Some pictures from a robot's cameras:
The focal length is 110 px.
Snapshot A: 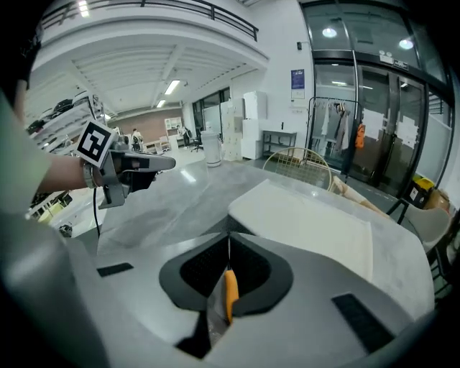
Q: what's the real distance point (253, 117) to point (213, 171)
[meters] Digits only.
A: 2.49
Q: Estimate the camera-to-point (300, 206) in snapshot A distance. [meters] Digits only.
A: 0.17
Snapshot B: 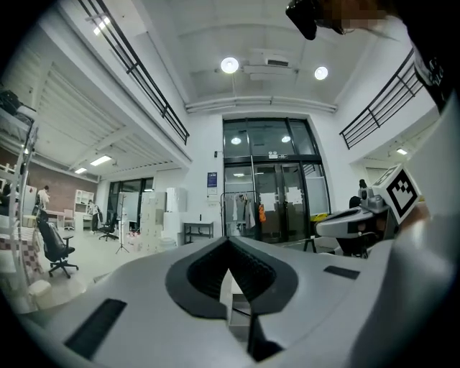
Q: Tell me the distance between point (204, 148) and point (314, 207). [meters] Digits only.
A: 4.07
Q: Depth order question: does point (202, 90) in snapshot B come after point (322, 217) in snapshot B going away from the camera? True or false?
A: True.
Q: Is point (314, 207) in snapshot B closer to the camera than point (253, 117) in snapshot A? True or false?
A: False.
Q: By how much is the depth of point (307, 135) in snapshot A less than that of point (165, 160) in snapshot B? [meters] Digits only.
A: 1.20
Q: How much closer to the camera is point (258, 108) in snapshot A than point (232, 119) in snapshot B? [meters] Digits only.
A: 1.72
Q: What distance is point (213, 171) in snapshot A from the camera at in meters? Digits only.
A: 0.51
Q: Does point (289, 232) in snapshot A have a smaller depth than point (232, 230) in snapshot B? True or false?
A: True.
